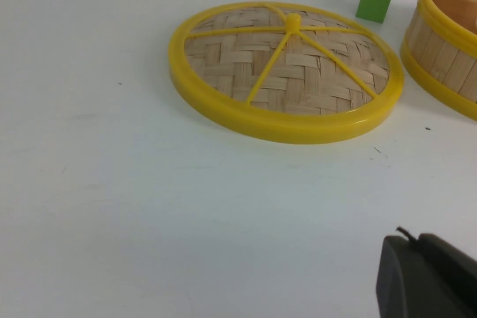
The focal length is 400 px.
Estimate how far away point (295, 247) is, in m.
0.24
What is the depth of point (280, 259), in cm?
23.2
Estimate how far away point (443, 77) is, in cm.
36.8
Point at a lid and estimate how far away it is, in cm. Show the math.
Position in the image: (292, 67)
Edge pixels: (170, 53), (400, 92)
Apparent size = √((400 - 170)² + (92 - 53)²) = 233 px
Actual size ≈ 20.0 cm
Depth = focal length × actual size / apparent size = 400 × 20.0 / 233 = 34.3 cm
